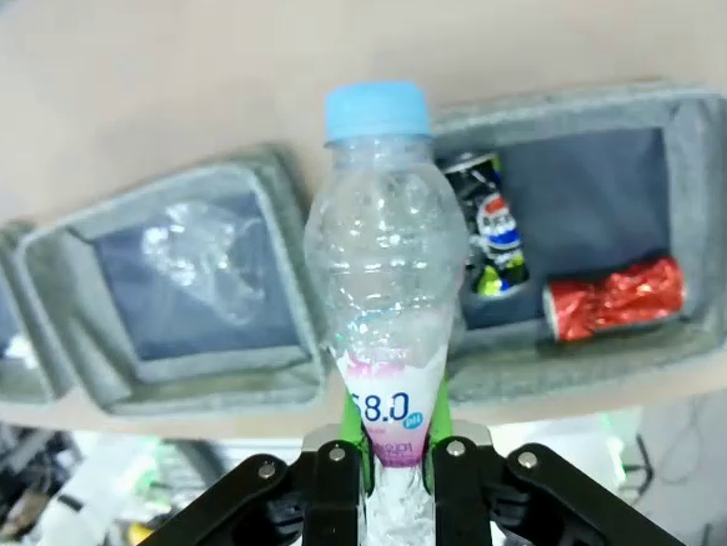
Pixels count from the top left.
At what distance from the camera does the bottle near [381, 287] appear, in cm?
11.0
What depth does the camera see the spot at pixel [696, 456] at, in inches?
56.5
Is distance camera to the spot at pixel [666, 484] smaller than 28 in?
no
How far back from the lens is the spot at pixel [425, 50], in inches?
13.1
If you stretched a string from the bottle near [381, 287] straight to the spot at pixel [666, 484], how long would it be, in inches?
82.8
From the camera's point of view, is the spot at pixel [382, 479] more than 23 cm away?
no
